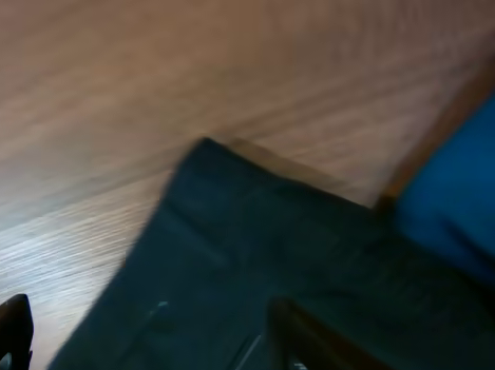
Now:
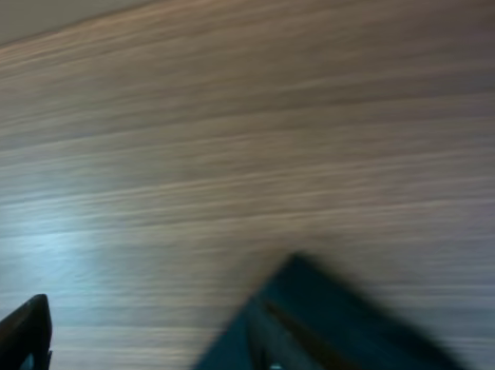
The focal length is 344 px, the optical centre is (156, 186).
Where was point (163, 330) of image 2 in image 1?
[26, 222]
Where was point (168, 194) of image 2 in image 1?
[8, 108]
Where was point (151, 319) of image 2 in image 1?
[16, 217]
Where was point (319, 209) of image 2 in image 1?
[123, 78]
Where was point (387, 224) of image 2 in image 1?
[176, 71]
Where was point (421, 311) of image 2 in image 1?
[213, 133]
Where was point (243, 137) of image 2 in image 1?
[56, 40]
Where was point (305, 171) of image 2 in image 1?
[107, 51]
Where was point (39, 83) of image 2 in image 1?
out of view
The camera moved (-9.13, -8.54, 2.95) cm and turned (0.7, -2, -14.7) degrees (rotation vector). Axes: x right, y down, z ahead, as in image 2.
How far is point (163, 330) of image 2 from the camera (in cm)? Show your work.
Match in image 1: (26, 222)
Lens distortion: small
With the camera's turn undone = (26, 222) rotated by (-0.7, 2, 14.7) degrees = (34, 193)
Parallax in y = 193 - 330 = -137 px
Pixels from centre = 193 - 186 = 7 px
Depth = (focal length * move down - pixels from centre * move ahead) / parallax = (344 * (-8.54) - 7 * 2.95) / (-137) = (-2937.76 - 20.65) / (-137) = -2958.41 / (-137) = 21.6 cm
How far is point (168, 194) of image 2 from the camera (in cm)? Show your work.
Match in image 1: (8, 108)
Lens distortion: small
With the camera's turn undone = (8, 108) rotated by (-0.7, 2, 14.7) degrees = (46, 80)
Parallax in x = 46 - 168 = -122 px
Pixels from centre = 46 - 156 = -110 px
Depth = (focal length * move right - pixels from centre * move ahead) / parallax = (344 * (-9.13) - (-110) * 2.95) / (-122) = (-3140.72 - (-324.5)) / (-122) = -2816.22 / (-122) = 23.1 cm
